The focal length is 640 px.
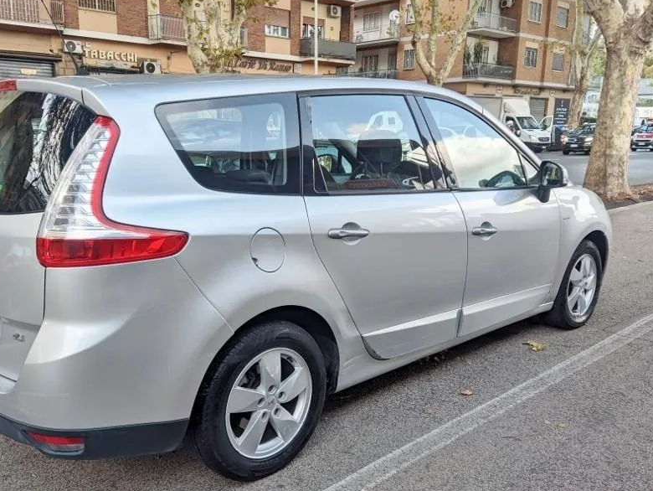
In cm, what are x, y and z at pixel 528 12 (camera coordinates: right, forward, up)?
(1398, 4494, 1607)

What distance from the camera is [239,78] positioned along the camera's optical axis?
2.95 metres

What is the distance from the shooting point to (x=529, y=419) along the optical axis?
11.2ft

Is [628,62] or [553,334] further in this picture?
[628,62]

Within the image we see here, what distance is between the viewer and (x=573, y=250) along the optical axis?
15.1 ft

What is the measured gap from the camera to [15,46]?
25408mm

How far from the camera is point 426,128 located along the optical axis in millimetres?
3607

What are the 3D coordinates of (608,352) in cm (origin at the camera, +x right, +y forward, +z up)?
(193, 441, -73)

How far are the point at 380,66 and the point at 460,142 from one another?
151 ft

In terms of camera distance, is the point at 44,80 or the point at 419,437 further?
the point at 419,437

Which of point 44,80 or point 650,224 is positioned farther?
point 650,224

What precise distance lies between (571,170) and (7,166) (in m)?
20.5

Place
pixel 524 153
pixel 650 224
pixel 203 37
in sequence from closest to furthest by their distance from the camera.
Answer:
pixel 524 153 → pixel 650 224 → pixel 203 37

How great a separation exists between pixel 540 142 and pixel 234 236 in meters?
29.5

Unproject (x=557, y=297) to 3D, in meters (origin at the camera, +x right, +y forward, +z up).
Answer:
(1.68, 4.67, -0.38)

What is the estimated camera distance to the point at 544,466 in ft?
9.69

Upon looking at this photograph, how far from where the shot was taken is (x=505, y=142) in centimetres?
413

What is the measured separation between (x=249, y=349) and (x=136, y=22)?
28895mm

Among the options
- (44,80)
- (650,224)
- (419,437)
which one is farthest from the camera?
(650,224)

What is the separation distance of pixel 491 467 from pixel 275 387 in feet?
3.52

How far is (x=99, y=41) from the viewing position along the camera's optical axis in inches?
1084

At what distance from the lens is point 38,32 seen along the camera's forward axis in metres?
25.7

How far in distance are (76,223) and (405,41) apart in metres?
45.8
